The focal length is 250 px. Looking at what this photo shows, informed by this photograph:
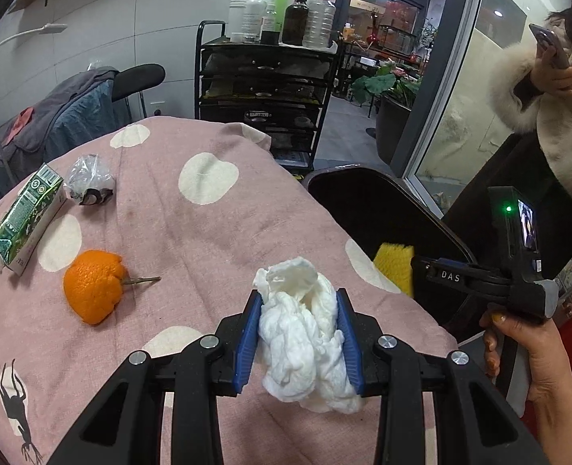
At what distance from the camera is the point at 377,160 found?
2.033 meters

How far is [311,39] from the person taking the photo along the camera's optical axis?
1.574 ft

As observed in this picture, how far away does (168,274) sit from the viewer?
0.206 metres

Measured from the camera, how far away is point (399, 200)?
0.411 metres

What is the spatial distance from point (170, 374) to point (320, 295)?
7.5 cm

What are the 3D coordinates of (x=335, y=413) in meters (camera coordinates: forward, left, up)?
(0.114, -0.027, -0.107)

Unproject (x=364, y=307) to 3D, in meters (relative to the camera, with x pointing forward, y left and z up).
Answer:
(0.171, -0.058, -0.056)

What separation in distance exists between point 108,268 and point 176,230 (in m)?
0.076

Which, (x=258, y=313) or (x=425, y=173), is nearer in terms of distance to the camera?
(x=258, y=313)

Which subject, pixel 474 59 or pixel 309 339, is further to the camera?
pixel 474 59

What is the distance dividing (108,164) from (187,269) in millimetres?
188

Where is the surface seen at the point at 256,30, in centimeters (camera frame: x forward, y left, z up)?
(49.7, 8.8, 54.6)

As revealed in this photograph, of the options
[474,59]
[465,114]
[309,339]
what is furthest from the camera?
[465,114]

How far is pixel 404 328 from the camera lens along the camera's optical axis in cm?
16.2

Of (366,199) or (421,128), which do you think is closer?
(366,199)

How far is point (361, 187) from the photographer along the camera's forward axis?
44.2 cm

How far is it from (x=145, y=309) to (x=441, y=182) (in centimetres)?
189.8

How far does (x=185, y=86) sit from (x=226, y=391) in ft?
4.417

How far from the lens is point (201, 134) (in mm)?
295

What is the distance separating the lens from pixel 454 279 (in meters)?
0.177

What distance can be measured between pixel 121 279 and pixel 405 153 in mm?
1757

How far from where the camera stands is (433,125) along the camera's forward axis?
1.262 meters

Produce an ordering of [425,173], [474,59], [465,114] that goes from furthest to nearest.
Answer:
[425,173], [465,114], [474,59]
